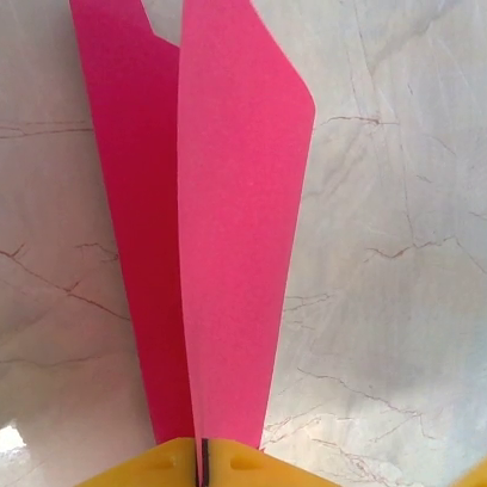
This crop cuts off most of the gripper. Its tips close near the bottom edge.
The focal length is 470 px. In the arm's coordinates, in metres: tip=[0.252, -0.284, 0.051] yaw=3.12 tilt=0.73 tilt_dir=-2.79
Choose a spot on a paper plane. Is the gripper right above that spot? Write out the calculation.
Paper plane: at (238, 239)
Where the gripper would land: (116, 407)
Error right in the picture ≈ 0.039 m
Error up in the picture ≈ 0.039 m
Picture right, in the arm's axes = (cos(yaw), sin(yaw)) = (cos(3.12), sin(3.12)) = (-1.000, 0.022)
Picture up, in the arm's axes = (-sin(yaw), cos(yaw)) = (-0.022, -1.000)
Move = error right * picture right + error up * picture up = 0.039 * (-1.000, 0.022) + 0.039 * (-0.022, -1.000) = (-0.040, -0.038) m
New position = tip + move = (0.252, -0.284) + (-0.040, -0.038) = (0.212, -0.322) m
Distance to move = sqrt((-0.040)^2 + (-0.038)^2) = 0.055 m
Lined up (within 0.02 m)? 0.055 >= 0.02, so no
